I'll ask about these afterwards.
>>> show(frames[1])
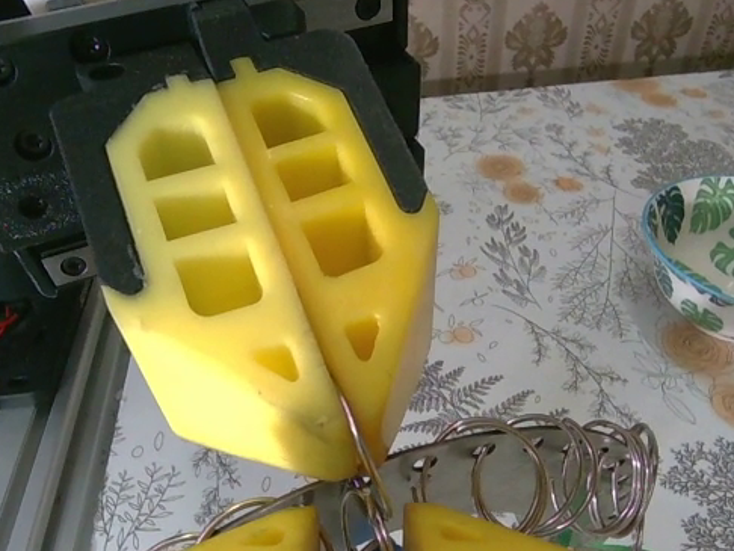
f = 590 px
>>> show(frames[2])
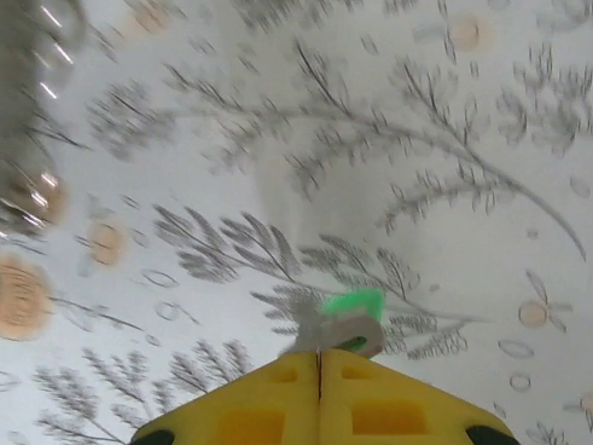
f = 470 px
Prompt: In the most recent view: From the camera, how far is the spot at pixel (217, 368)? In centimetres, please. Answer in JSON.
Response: {"result_cm": 16.2}

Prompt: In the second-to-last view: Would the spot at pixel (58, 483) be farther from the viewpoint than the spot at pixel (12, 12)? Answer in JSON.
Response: {"result": true}

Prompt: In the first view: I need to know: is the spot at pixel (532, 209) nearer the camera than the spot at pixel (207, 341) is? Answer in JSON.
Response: {"result": false}

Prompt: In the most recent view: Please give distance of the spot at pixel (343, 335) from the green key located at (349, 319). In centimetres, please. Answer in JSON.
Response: {"result_cm": 0.6}

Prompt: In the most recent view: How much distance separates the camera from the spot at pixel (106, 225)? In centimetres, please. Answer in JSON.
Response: {"result_cm": 15.8}

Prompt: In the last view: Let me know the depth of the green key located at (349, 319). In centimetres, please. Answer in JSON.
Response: {"result_cm": 15.1}

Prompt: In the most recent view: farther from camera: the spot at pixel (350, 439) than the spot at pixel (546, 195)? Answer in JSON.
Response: {"result": false}

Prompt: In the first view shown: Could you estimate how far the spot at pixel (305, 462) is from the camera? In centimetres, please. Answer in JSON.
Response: {"result_cm": 8.0}

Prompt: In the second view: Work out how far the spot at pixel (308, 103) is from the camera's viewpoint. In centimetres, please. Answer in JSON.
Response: {"result_cm": 14.4}

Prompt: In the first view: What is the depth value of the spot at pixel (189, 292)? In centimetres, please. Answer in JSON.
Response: {"result_cm": 8.3}

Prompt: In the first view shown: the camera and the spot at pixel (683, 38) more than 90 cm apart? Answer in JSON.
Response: {"result": false}

